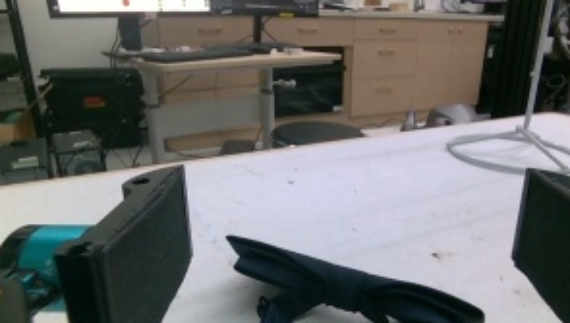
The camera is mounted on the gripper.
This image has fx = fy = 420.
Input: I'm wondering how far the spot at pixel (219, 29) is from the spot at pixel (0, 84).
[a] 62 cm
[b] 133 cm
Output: b
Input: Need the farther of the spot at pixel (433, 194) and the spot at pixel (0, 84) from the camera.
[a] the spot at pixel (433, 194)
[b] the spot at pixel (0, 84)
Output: b
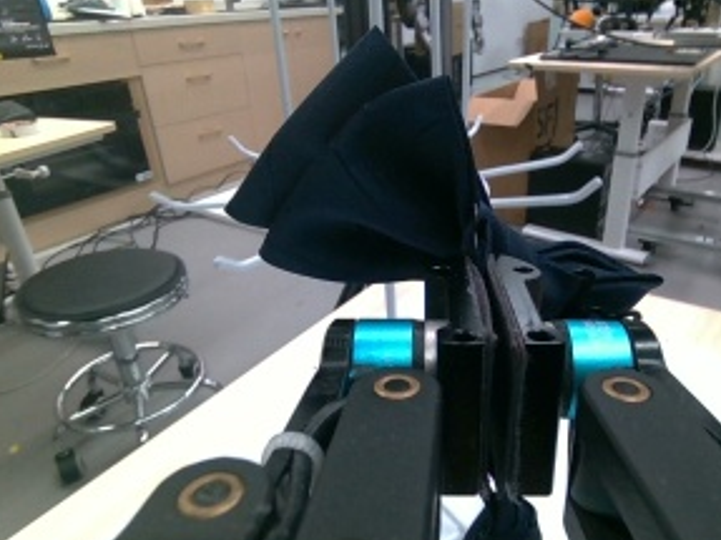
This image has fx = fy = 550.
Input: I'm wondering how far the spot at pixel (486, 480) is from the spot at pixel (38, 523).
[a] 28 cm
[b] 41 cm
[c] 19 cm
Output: b
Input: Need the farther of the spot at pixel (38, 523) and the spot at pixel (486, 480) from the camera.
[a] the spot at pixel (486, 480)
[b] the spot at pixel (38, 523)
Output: b
